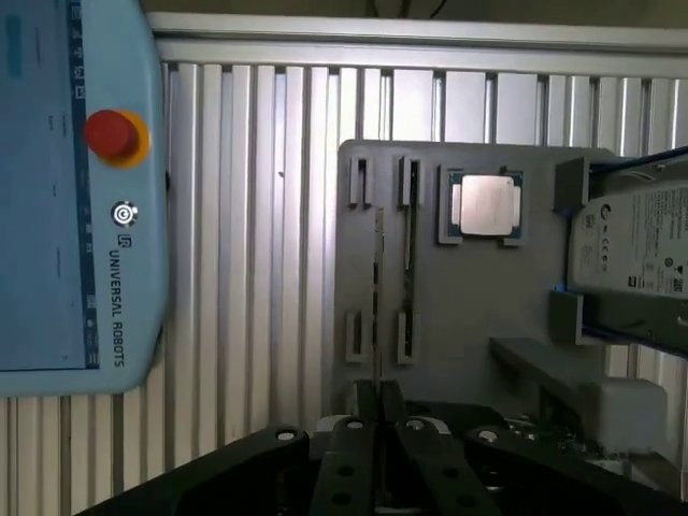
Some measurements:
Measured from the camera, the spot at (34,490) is 0.324 m away.
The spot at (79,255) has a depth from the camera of 0.286 m.
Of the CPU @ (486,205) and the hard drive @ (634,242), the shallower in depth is the hard drive.
